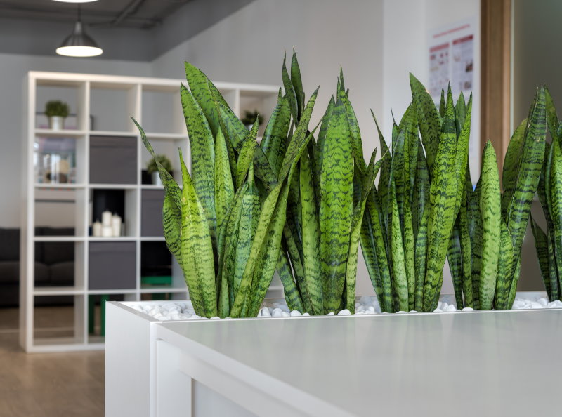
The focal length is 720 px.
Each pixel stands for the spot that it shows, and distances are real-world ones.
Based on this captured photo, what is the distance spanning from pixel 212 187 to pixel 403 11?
3.24m

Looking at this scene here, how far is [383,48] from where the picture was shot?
421cm

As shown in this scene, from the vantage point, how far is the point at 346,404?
1.80ft

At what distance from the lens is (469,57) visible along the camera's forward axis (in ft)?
12.5

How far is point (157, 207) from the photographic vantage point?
4668mm

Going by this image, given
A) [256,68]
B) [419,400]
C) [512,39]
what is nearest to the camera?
[419,400]

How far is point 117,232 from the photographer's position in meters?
4.64

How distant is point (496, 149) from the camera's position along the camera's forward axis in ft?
11.7

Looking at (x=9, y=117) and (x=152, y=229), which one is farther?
(x=9, y=117)

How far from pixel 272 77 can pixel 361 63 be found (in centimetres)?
129

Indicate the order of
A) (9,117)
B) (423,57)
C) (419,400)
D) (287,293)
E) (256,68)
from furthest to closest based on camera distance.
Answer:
(9,117), (256,68), (423,57), (287,293), (419,400)

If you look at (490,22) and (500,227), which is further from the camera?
(490,22)

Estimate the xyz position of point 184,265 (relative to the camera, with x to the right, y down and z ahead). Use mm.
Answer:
(-165, 97, 1240)

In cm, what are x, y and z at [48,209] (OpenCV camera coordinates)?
(-264, 1, 824)

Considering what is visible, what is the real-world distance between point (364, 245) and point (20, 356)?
11.3 feet

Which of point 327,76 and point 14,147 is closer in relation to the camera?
point 327,76

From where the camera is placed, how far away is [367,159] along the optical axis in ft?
15.0

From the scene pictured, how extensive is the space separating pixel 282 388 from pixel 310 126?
15.8 feet

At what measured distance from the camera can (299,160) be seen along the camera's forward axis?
1.31 metres

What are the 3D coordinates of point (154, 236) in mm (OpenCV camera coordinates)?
(-805, 182, 4629)

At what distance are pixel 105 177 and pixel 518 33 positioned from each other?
255 cm

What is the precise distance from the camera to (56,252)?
7504 mm

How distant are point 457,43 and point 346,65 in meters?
0.89
